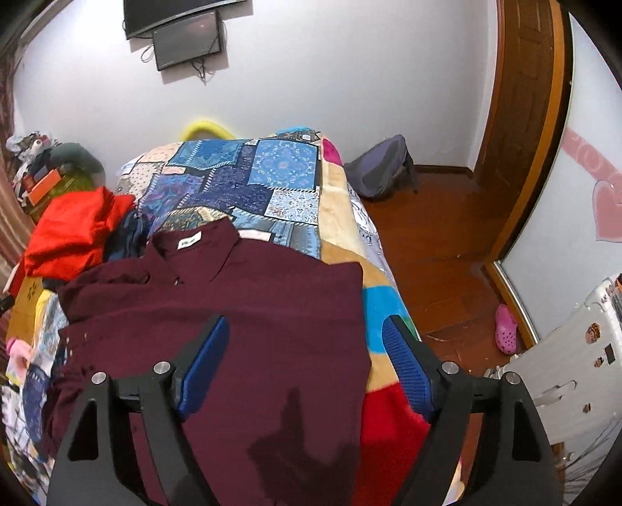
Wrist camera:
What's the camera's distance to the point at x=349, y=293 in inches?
11.3 in
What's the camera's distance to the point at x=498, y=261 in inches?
36.0 in
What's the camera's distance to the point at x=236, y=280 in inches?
12.6 in
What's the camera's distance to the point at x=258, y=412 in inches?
7.8 in
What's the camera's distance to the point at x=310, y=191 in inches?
25.6 in
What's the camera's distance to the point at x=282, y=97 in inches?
47.8 in
